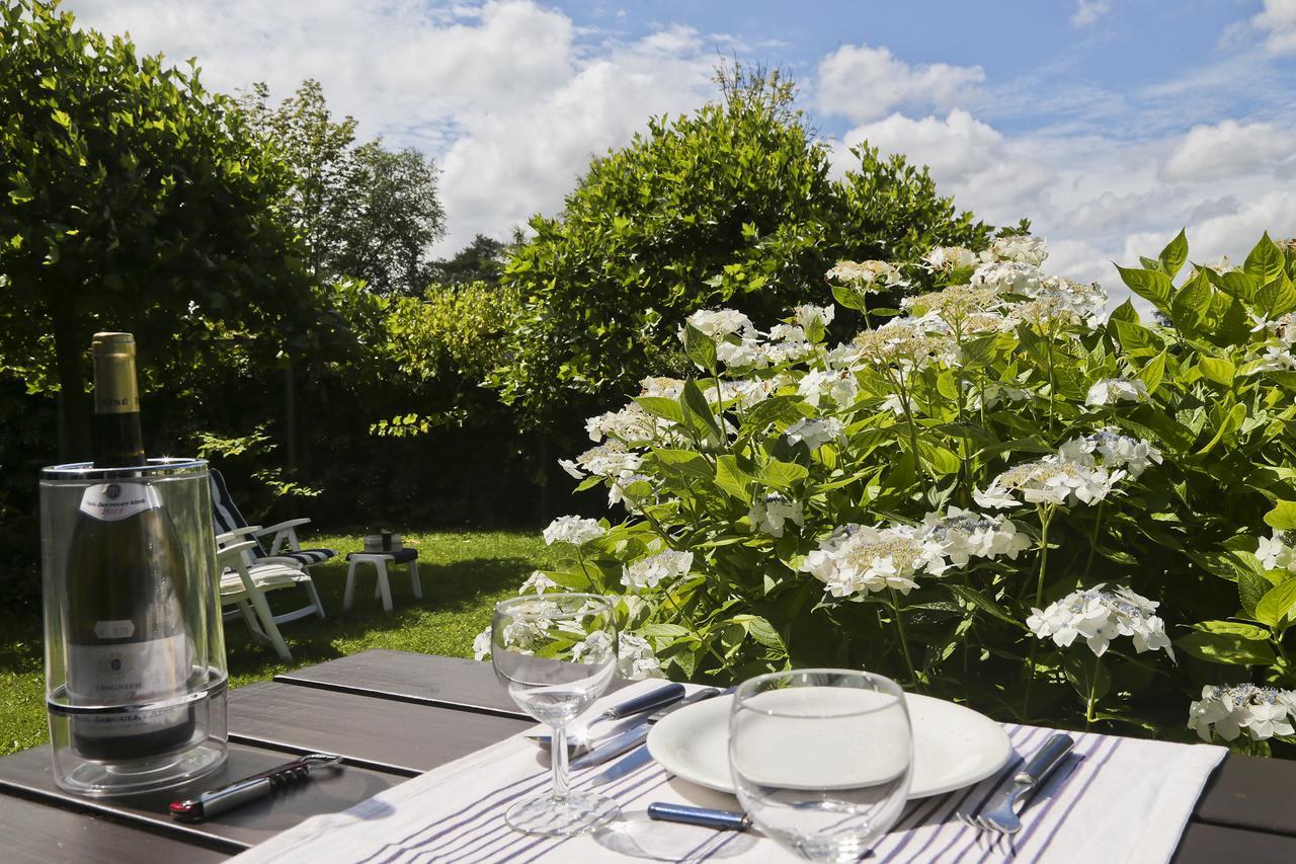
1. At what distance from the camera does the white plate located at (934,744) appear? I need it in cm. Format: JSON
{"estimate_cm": 95.9}
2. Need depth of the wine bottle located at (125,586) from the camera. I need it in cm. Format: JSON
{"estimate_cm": 97.1}
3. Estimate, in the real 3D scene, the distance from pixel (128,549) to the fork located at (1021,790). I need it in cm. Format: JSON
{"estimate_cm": 63.8}
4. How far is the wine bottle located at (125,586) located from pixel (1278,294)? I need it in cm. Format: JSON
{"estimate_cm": 115.5}
